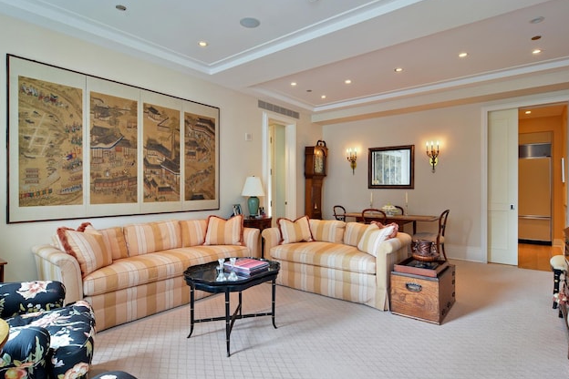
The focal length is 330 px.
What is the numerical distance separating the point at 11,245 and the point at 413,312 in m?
3.96

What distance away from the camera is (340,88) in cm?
559

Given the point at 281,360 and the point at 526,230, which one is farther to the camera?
the point at 526,230

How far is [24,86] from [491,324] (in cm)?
503

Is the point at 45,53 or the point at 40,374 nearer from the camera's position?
the point at 40,374

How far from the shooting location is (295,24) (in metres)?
3.34

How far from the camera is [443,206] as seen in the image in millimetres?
6044

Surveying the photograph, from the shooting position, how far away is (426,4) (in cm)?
279

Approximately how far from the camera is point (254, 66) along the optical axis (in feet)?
14.0

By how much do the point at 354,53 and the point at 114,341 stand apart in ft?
12.4

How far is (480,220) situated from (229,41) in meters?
4.99

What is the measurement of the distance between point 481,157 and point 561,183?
306cm

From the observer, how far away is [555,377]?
225 centimetres

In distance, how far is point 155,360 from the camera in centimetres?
247

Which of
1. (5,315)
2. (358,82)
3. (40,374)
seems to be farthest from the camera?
(358,82)

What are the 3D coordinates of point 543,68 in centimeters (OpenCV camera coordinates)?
(353, -165, 449)

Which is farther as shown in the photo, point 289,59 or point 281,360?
point 289,59

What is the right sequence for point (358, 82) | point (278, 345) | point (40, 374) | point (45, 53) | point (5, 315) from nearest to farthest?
point (40, 374) < point (5, 315) < point (278, 345) < point (45, 53) < point (358, 82)

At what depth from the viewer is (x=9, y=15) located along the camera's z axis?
3.07m

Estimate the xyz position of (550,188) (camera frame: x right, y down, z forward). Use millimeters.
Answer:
(5890, -31, 7290)

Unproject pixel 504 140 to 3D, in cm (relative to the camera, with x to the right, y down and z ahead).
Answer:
(372, -83, 556)

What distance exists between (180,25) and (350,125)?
4.56 meters

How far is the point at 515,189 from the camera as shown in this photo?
548 centimetres
